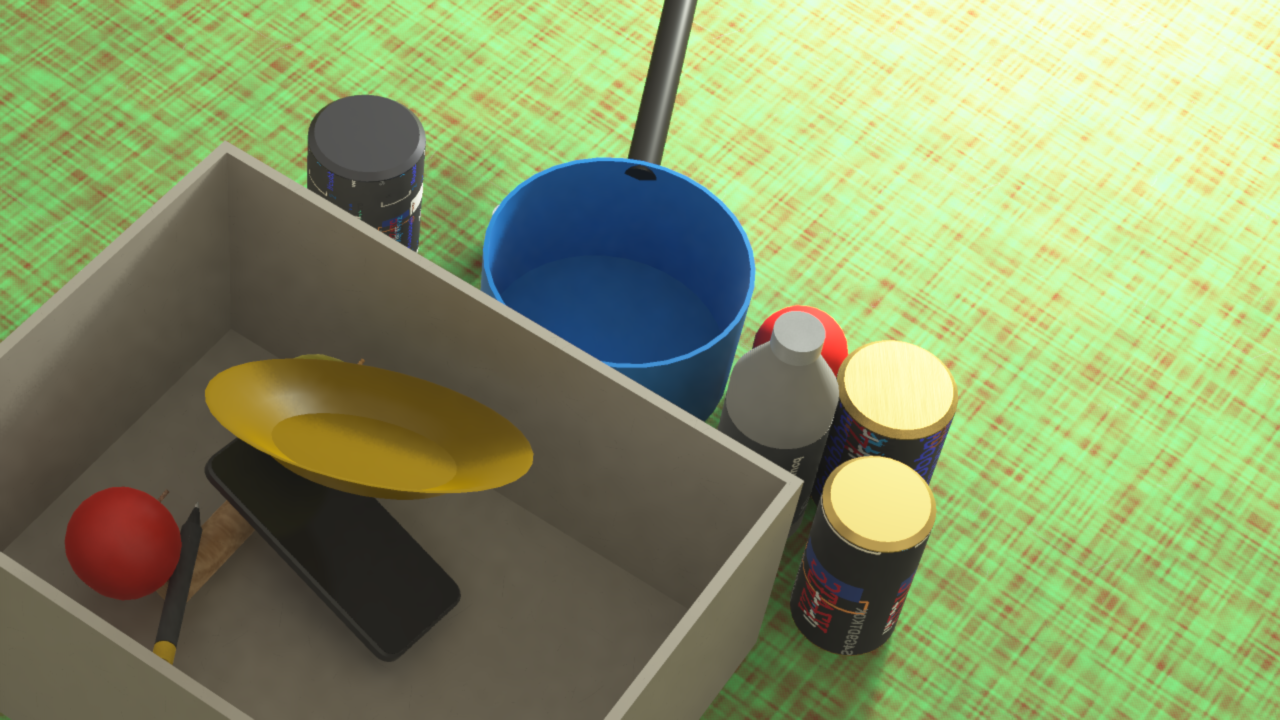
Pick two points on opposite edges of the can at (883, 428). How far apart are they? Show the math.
True size ≈ 6.7 cm
Endpoints: (833, 418), (944, 442)
Size in pixels = √((944 − 833)² + (442 − 418)²) = 114 px
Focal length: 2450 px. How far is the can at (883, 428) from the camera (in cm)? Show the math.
Distance = focal length × true size / size in pixels = 2450 × 6.7 / 114 = 144.0 cm
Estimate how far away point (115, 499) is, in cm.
137.8
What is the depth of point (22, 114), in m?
1.662
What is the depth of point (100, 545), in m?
1.366
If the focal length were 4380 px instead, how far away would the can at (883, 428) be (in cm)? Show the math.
Distance = focal length × true size / size in pixels = 4380 × 6.7 / 114 = 257.4 cm
